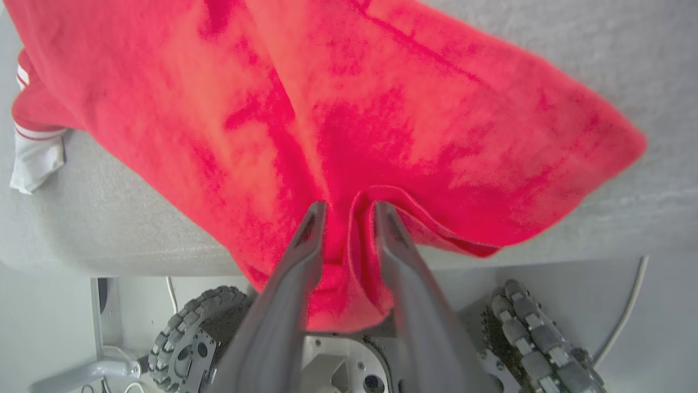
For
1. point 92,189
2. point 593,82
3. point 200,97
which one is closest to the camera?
point 593,82

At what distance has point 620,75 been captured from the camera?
0.085 meters

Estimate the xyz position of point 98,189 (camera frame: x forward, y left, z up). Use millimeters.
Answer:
(209, 203, 3)

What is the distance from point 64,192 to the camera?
233 millimetres

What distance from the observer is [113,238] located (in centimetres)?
22.4

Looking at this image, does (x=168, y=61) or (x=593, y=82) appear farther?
(x=168, y=61)

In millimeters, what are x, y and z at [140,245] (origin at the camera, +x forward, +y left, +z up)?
(213, 170, -43)

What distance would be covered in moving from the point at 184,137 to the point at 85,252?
0.201 m

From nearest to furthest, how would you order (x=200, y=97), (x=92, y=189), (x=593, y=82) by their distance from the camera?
(x=593, y=82) < (x=200, y=97) < (x=92, y=189)

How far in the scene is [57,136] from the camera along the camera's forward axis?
0.721 ft

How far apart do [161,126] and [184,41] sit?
0.054 meters

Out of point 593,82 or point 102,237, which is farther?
point 102,237

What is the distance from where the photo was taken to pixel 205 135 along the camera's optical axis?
0.157 meters

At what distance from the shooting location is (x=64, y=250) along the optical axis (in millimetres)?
264

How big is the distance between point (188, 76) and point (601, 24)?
0.191m

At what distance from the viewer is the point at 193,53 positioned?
0.146 metres

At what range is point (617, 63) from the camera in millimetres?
84

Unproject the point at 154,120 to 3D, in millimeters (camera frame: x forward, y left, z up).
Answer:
(165, 122, 46)

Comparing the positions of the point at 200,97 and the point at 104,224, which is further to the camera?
the point at 104,224

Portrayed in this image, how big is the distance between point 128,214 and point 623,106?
11.65 inches

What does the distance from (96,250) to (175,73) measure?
201mm

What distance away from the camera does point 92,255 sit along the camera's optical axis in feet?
0.807
